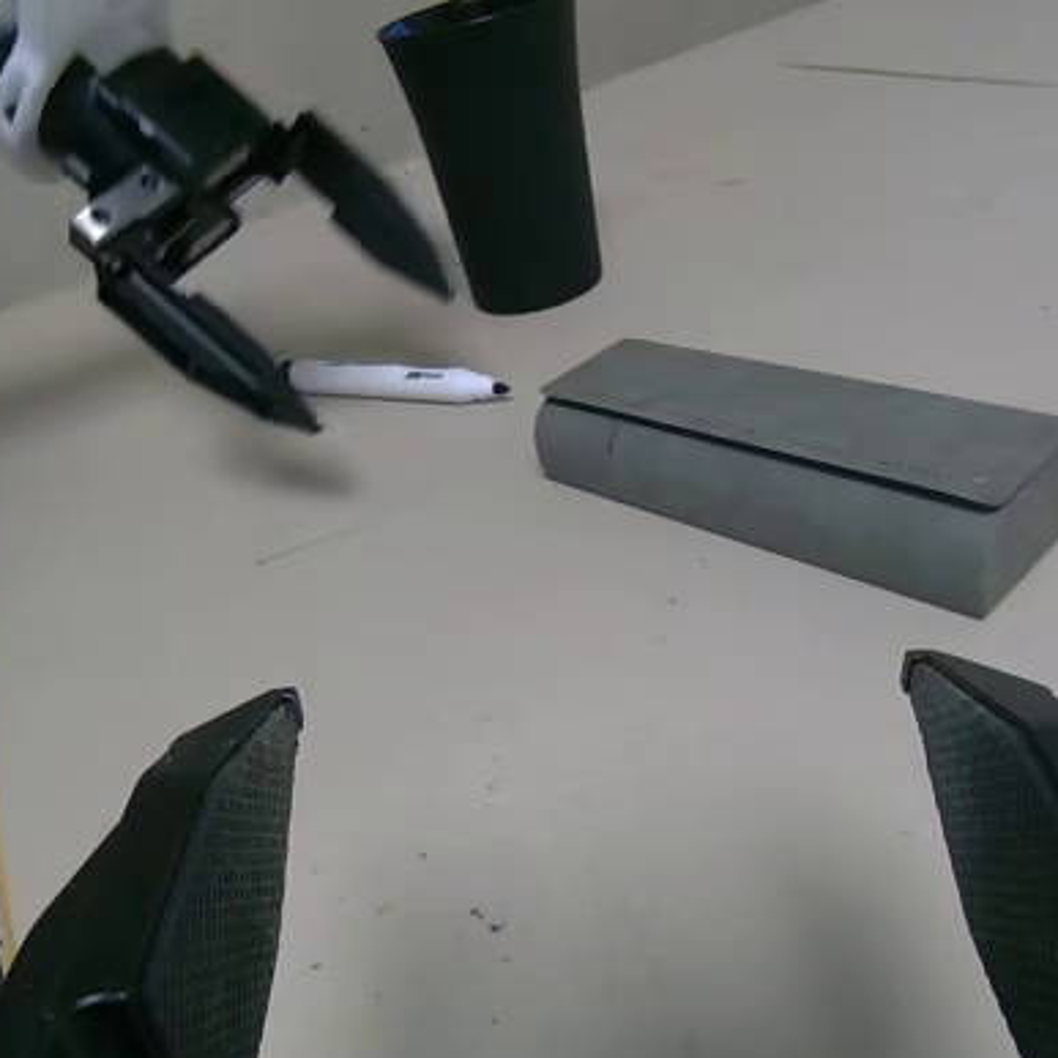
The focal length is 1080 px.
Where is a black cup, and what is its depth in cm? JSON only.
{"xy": [485, 66], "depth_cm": 36.8}
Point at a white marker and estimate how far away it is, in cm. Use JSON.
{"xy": [416, 389], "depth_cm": 38.7}
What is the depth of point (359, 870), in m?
0.228
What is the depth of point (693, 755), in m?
0.229
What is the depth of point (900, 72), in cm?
58.3
